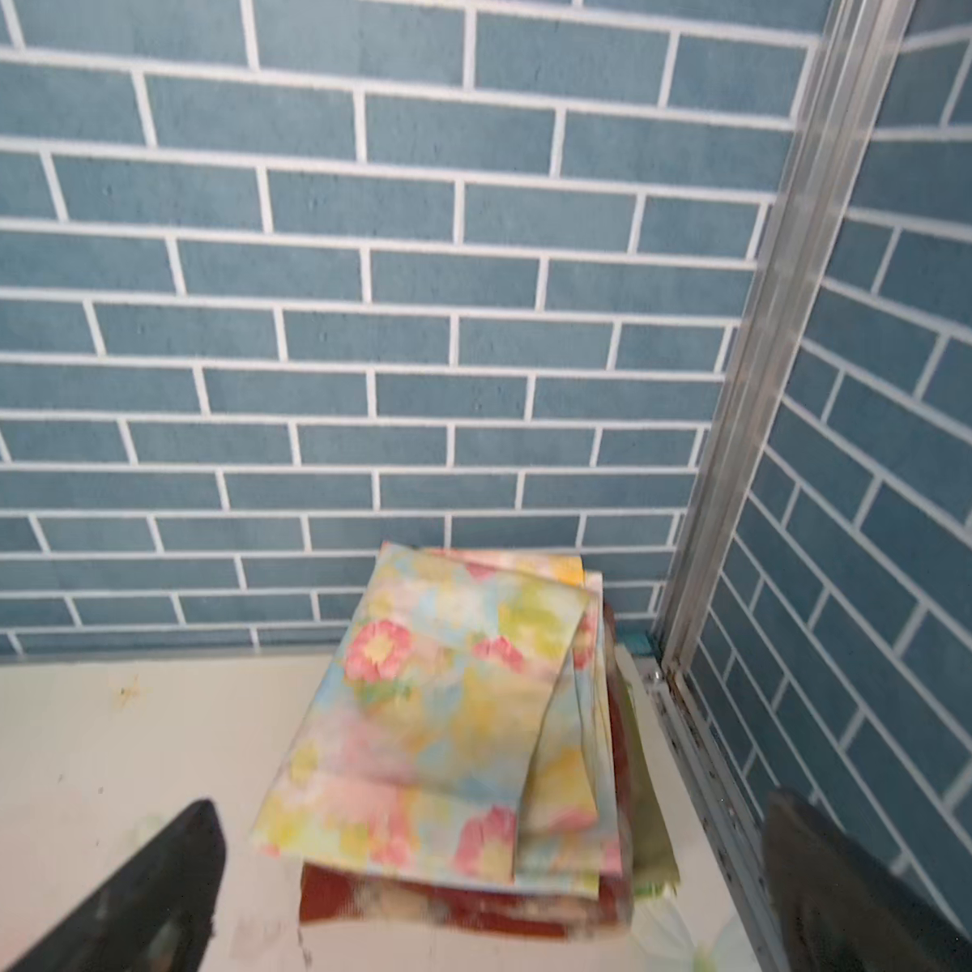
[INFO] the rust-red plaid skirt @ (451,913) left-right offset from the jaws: 2 centimetres left
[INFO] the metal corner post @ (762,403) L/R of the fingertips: Right
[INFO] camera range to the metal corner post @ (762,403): 43 centimetres
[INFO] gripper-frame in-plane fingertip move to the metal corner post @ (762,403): 23 centimetres right, then 4 centimetres down
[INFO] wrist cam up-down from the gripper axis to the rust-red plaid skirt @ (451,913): 29 centimetres down
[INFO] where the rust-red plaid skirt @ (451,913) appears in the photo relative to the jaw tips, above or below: Below
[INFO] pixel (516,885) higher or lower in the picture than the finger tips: Lower
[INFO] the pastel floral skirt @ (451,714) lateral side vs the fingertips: Left
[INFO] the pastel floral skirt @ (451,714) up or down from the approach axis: Down
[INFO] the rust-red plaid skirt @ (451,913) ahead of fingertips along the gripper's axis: 14 centimetres
